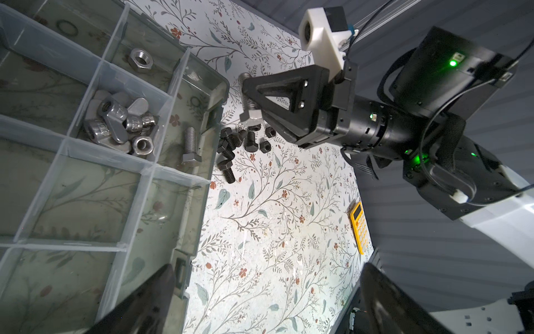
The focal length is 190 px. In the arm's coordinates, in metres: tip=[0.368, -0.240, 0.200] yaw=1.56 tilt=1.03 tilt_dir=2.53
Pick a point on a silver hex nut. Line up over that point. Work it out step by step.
Silver hex nut: pixel (138, 59)
Where the gripper would land: (158, 252)
Gap right in the image ≈ -0.061 m
Gap up in the image ≈ 0.215 m
Image right, in the arm's axes = (cos(yaw), sin(yaw)) = (cos(1.56), sin(1.56)) = (0.011, 1.000)
Image up, in the arm's axes = (-sin(yaw), cos(yaw)) = (-1.000, 0.011)
Move = gap right × image right + gap up × image up = -0.061 × (0.011, 1.000) + 0.215 × (-1.000, 0.011) = (-0.216, -0.059) m
New position = tip + move = (0.368, -0.240) + (-0.216, -0.059) = (0.152, -0.299) m
Length of the move = √((-0.216)² + (-0.059)²) = 0.224 m
Lined up before the move (within 0.02 m)? 0.224 ≥ 0.02, so no
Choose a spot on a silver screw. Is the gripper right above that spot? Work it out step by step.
Silver screw: pixel (250, 117)
Where the gripper would land: (158, 252)
Gap right in the image ≈ 0.035 m
Gap up in the image ≈ 0.126 m
Image right, in the arm's axes = (cos(yaw), sin(yaw)) = (cos(1.56), sin(1.56)) = (0.011, 1.000)
Image up, in the arm's axes = (-sin(yaw), cos(yaw)) = (-1.000, 0.011)
Move = gap right × image right + gap up × image up = 0.035 × (0.011, 1.000) + 0.126 × (-1.000, 0.011) = (-0.126, 0.036) m
New position = tip + move = (0.368, -0.240) + (-0.126, 0.036) = (0.242, -0.204) m
Length of the move = √((-0.126)² + 0.036²) = 0.131 m
Lined up (within 0.02 m)? 0.131 ≥ 0.02, so no
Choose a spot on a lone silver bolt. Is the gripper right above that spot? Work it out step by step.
Lone silver bolt: pixel (190, 147)
Where the gripper would land: (158, 252)
Gap right in the image ≈ 0.015 m
Gap up in the image ≈ 0.121 m
Image right, in the arm's axes = (cos(yaw), sin(yaw)) = (cos(1.56), sin(1.56)) = (0.011, 1.000)
Image up, in the arm's axes = (-sin(yaw), cos(yaw)) = (-1.000, 0.011)
Move = gap right × image right + gap up × image up = 0.015 × (0.011, 1.000) + 0.121 × (-1.000, 0.011) = (-0.121, 0.016) m
New position = tip + move = (0.368, -0.240) + (-0.121, 0.016) = (0.247, -0.224) m
Length of the move = √((-0.121)² + 0.016²) = 0.122 m
Lined up (within 0.02 m)? 0.122 ≥ 0.02, so no
